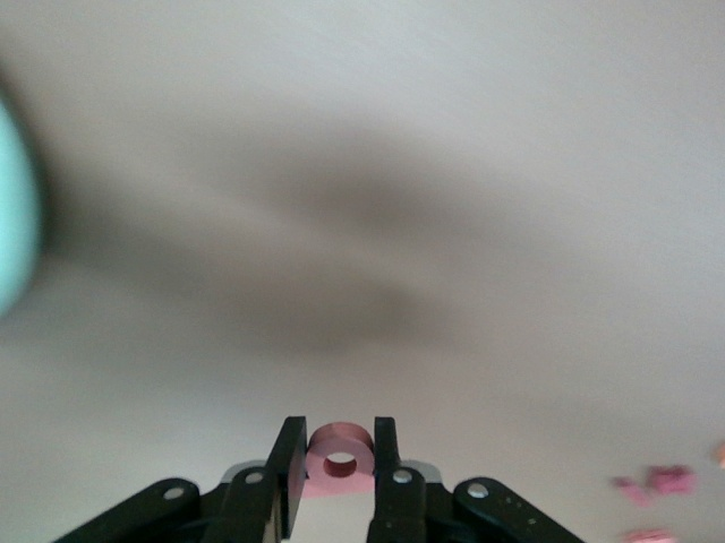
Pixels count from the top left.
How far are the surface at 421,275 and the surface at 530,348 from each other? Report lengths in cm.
8.6 cm
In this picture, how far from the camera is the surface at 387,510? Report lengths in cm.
9.9 cm
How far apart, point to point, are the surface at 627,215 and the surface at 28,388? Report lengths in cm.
38.5 cm
